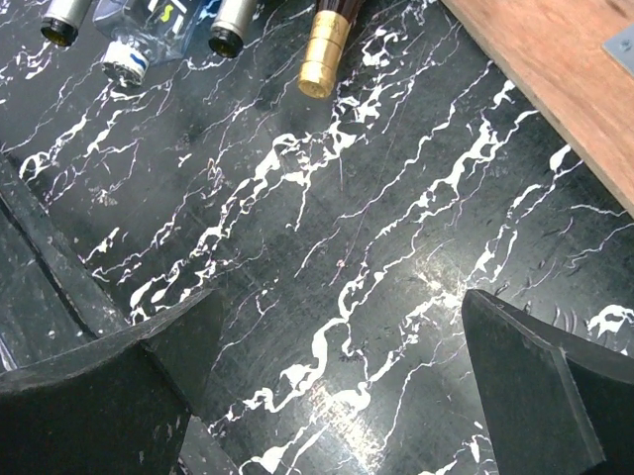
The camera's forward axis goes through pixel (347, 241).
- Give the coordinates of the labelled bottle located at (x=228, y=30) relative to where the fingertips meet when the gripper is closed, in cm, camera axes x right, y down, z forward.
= -9.7, -19.4, 20.4
